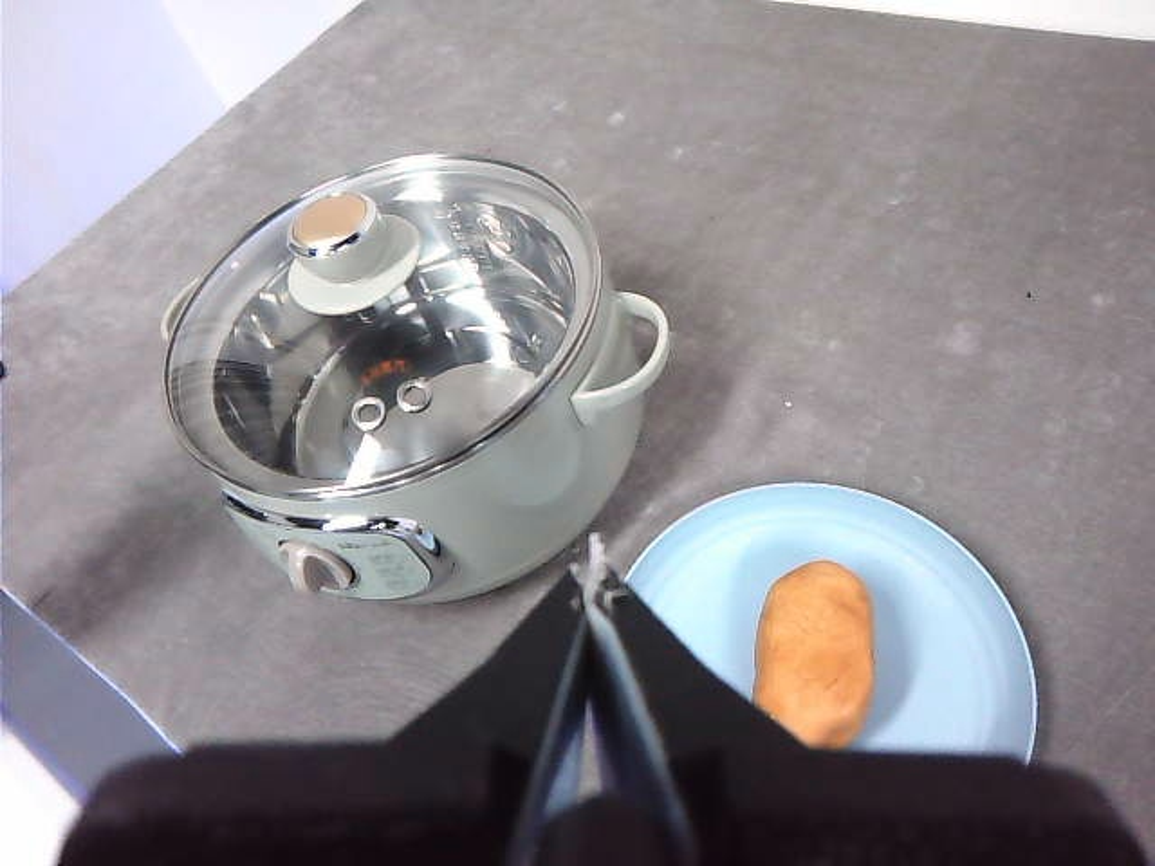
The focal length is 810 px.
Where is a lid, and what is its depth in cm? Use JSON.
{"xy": [403, 386], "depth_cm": 54.3}
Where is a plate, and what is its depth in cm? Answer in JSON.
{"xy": [951, 657], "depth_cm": 39.4}
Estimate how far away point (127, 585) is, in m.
0.532
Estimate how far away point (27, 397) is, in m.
0.665
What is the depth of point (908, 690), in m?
0.392
